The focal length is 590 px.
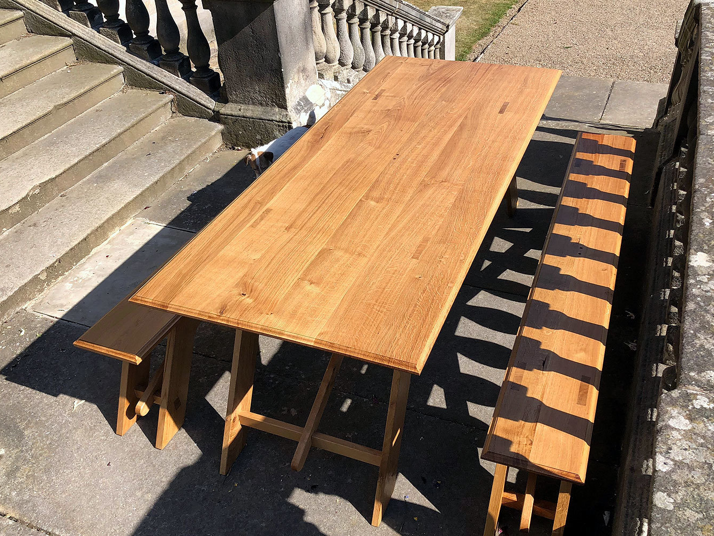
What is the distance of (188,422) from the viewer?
9.25 feet

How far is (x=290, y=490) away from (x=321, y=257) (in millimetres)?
1056

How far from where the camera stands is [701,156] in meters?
2.03

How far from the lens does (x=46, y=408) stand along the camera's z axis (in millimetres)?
2891

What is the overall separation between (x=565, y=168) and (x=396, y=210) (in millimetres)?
2787

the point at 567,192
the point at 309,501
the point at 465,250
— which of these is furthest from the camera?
the point at 567,192

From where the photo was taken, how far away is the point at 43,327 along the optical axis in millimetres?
3319

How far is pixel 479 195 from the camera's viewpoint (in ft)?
7.71

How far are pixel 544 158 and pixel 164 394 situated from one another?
11.3 feet

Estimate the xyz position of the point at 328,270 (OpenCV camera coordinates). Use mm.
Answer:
(-97, 10, 2040)

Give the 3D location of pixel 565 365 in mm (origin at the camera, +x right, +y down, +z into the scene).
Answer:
(785, 366, 2219)

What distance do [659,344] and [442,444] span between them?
3.37 feet

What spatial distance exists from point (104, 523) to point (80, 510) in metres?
0.14

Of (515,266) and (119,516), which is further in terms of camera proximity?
(515,266)

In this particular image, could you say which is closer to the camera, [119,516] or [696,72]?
[119,516]

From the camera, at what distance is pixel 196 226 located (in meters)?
4.04

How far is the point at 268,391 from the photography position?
2948 mm

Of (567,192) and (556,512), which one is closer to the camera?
(556,512)

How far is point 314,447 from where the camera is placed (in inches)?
103

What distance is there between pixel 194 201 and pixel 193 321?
71.5 inches

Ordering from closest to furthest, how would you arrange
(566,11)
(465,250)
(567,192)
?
(465,250), (567,192), (566,11)

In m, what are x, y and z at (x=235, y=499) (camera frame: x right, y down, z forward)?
(-0.50, 0.96, 2.48)

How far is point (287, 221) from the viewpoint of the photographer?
2295mm
